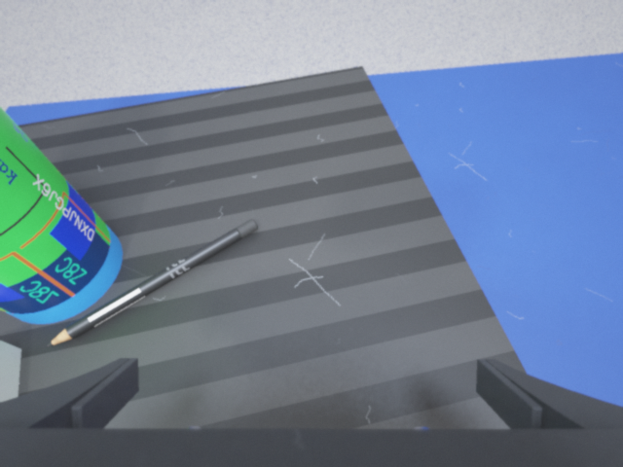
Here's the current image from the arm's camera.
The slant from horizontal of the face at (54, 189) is 90°.
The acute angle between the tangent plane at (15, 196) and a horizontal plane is 90°.
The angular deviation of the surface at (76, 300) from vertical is 0°.
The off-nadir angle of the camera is 35°.
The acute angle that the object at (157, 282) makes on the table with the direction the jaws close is 36°.
